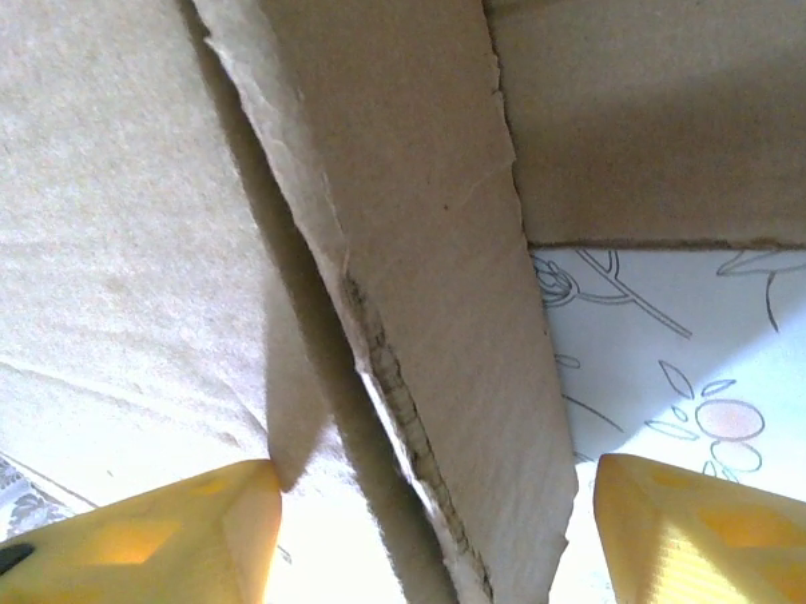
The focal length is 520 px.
What left-right shift would put the TCP in line with the box at (233, 136)?
0.025m to the left
What's the distance to the box at (233, 136) from the camera position?
0.063m
